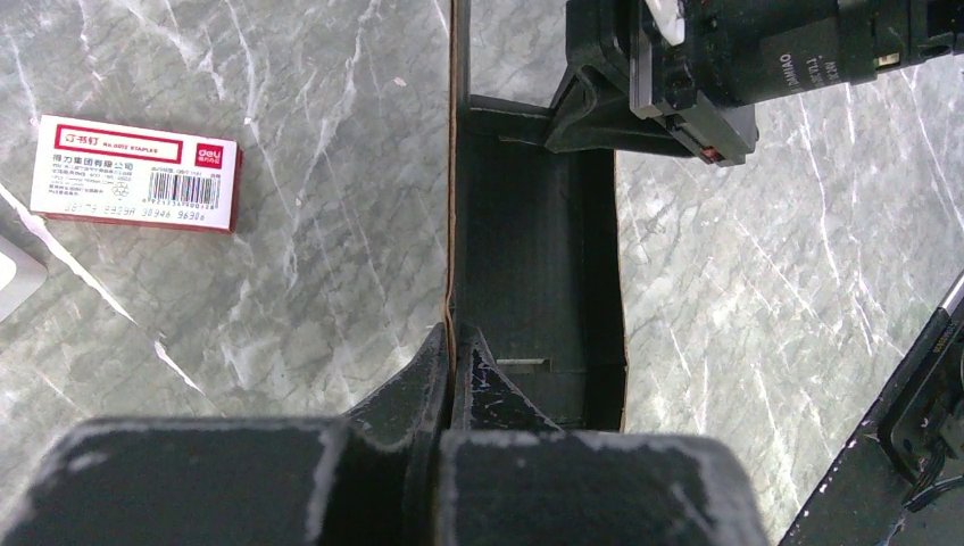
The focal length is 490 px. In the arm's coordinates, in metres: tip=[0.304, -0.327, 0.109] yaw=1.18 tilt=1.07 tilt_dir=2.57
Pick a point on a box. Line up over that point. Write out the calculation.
Box: pixel (118, 175)
Where the gripper would land: (406, 338)
Error right in the picture ≈ -0.120 m
Error up in the picture ≈ 0.061 m
Picture right, in the arm's axes = (cos(yaw), sin(yaw)) = (cos(1.18), sin(1.18)) = (0.381, 0.925)
Picture up, in the arm's axes = (-sin(yaw), cos(yaw)) = (-0.925, 0.381)
Move = error right × picture right + error up × picture up = -0.120 × (0.381, 0.925) + 0.061 × (-0.925, 0.381) = (-0.102, -0.088) m
Target = tip + move = (0.304, -0.327) + (-0.102, -0.088) = (0.202, -0.415) m
Distance to move = √((-0.102)² + (-0.088)²) = 0.135 m
Lined up before moving (within 0.02 m)? 0.135 ≥ 0.02, so no
